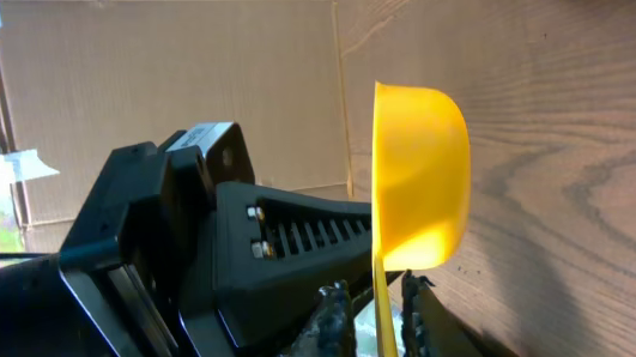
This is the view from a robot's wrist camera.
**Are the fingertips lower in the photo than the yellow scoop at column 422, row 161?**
yes

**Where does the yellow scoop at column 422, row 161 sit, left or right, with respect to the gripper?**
right

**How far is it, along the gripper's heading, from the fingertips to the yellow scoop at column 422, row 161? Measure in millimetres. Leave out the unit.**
28

